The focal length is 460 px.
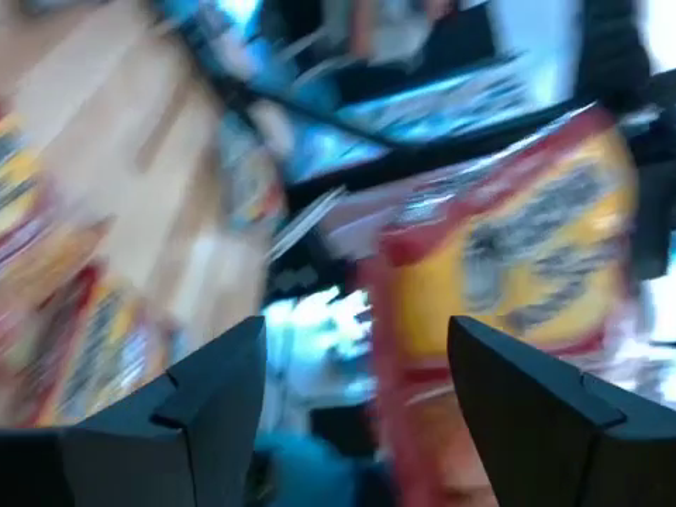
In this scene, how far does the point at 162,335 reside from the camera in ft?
1.29

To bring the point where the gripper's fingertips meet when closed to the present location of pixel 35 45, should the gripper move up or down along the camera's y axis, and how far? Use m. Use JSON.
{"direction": "up", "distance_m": 0.187}

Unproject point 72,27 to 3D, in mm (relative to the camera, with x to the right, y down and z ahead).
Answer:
(-239, -204, 397)

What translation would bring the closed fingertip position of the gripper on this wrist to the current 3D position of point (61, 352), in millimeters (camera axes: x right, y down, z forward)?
(-181, 43, 170)

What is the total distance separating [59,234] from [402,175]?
0.52m

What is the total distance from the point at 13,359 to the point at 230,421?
261mm

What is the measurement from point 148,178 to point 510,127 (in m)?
0.51

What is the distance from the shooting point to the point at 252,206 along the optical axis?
27.17 inches

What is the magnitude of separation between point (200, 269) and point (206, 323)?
63mm

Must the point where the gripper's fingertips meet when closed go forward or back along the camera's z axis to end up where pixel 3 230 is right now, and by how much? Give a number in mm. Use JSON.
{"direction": "forward", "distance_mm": 145}

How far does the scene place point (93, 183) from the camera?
38.3 centimetres

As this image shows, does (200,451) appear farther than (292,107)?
No

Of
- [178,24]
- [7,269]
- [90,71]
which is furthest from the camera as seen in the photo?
[178,24]

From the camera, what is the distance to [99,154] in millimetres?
398

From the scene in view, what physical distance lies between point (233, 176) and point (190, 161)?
87 mm

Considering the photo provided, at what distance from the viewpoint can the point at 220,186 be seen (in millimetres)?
614

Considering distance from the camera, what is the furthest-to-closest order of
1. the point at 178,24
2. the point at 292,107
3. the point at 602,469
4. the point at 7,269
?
the point at 292,107 → the point at 178,24 → the point at 7,269 → the point at 602,469

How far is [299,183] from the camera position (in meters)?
0.75

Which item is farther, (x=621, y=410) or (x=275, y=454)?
(x=275, y=454)

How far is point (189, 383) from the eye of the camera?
0.228ft

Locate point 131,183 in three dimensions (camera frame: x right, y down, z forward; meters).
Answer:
(-0.201, -0.068, 0.434)

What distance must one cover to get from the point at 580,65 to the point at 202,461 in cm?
40.6

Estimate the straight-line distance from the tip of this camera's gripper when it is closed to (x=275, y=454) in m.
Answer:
0.42

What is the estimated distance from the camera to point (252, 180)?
2.171ft

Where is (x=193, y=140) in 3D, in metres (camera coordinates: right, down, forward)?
(-0.183, -0.144, 0.569)

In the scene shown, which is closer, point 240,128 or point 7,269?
point 7,269

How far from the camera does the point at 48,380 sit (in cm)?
26.7
